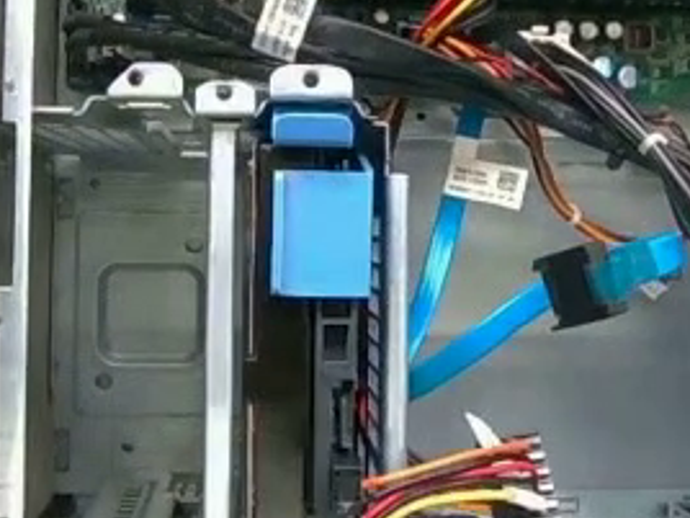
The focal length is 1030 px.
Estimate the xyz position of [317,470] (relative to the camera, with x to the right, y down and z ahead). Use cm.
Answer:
(-0.6, 4.4, 21.9)

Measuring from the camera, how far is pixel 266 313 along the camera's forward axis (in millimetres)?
217

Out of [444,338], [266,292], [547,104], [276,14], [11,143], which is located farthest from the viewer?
[444,338]

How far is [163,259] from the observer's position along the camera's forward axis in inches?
14.24

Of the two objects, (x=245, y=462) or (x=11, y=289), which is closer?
(x=11, y=289)

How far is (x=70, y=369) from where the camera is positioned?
1.178ft

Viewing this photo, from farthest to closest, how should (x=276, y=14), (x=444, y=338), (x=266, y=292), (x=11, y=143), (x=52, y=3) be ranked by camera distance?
(x=444, y=338) > (x=52, y=3) > (x=276, y=14) > (x=266, y=292) > (x=11, y=143)

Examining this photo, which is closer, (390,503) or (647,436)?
(390,503)

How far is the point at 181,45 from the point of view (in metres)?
0.291

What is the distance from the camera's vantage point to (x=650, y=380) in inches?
15.08

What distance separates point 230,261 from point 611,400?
0.214 meters

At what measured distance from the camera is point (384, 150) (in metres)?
0.225

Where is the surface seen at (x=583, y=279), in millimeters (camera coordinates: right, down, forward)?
(45, 4, 195)

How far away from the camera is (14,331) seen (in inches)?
7.77

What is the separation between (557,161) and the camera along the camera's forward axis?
372mm

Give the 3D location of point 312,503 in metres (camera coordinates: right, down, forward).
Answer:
(-0.007, 0.051, 0.220)

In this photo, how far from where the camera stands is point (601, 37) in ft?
1.163

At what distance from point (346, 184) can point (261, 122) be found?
22 mm

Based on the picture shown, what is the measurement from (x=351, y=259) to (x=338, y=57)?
86 mm

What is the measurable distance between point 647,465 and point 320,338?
21.0 centimetres

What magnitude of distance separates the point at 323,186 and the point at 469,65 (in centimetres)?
9.0

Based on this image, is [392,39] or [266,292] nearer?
[266,292]

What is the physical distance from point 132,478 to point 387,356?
0.542 feet
